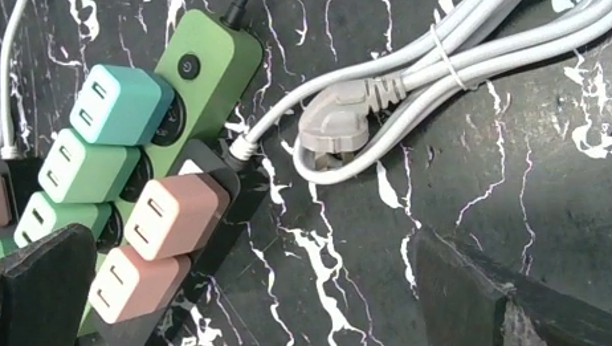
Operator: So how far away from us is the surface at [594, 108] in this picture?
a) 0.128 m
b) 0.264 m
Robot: b
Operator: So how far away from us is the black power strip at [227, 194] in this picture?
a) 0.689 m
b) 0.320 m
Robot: b
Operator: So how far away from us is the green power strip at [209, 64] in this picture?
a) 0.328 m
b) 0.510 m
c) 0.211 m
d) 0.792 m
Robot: a
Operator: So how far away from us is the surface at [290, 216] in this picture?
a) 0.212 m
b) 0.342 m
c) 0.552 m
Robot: b
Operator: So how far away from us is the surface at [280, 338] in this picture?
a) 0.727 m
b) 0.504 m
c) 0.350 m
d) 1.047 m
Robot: c
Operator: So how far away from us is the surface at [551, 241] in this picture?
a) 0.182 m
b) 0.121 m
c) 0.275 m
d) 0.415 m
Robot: c
